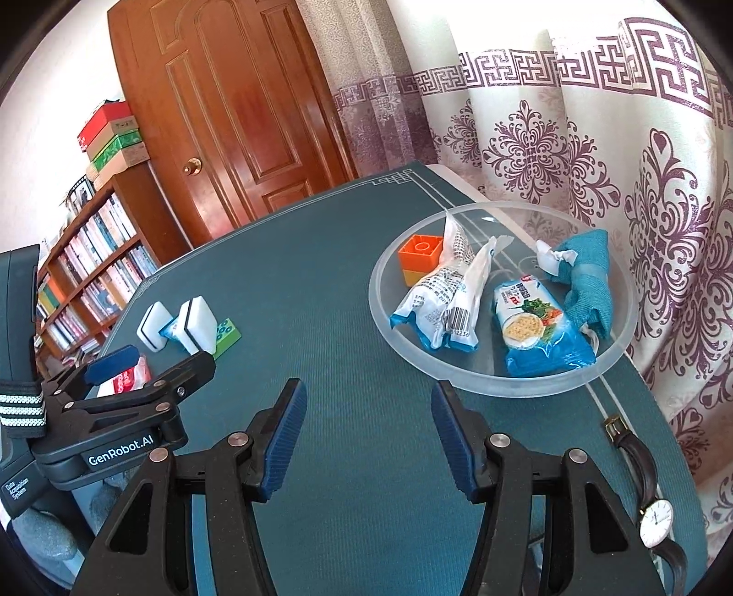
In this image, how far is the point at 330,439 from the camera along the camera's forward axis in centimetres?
17.8

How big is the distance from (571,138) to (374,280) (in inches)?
9.26

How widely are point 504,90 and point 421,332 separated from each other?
296mm

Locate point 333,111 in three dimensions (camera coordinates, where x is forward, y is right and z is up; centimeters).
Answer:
(82.5, -12.2, 71.6)

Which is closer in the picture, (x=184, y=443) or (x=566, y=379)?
(x=184, y=443)

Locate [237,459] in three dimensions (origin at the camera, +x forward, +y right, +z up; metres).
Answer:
(0.068, -0.038, -0.044)

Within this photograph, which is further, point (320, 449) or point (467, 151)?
point (467, 151)

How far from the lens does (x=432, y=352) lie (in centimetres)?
19.1

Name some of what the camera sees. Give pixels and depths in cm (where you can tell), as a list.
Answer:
- clear round plastic bowl [497, 388]
- orange-and-yellow toy brick [419, 258]: 22.6 cm

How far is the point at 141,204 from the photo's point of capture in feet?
2.503

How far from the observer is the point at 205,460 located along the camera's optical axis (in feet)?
0.224

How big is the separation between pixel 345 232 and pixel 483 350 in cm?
26.9

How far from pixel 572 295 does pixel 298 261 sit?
1.058 ft

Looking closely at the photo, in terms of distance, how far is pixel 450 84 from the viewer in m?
0.355

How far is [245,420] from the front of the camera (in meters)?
0.207

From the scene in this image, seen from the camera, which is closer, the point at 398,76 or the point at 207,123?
the point at 398,76

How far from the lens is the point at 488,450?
0.072m

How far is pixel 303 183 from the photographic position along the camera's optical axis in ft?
3.226
